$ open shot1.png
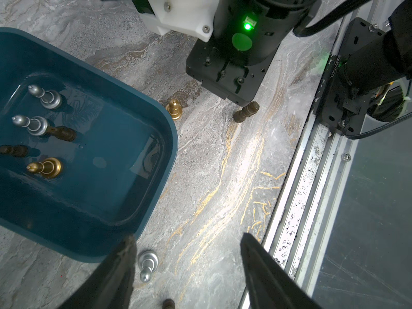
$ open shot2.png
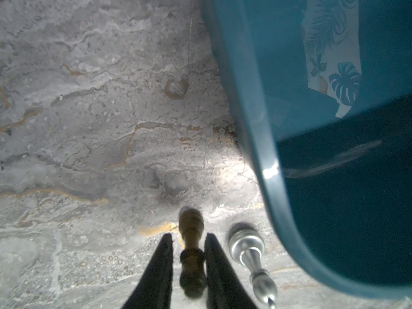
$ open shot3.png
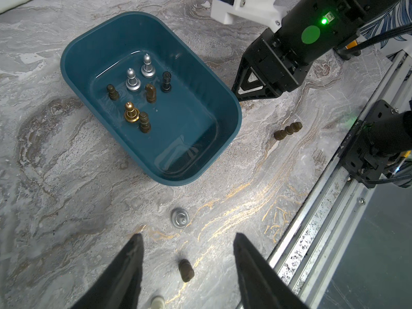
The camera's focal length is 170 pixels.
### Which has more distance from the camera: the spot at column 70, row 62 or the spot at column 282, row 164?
The spot at column 282, row 164.

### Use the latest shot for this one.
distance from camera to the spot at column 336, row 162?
Roughly 13.9 inches from the viewpoint.

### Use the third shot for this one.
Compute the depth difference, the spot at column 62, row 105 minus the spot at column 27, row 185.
It's 1.3 inches farther away.

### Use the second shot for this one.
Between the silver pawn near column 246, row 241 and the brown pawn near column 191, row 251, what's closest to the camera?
The brown pawn is closer to the camera.

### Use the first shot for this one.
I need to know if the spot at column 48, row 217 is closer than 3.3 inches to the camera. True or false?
false

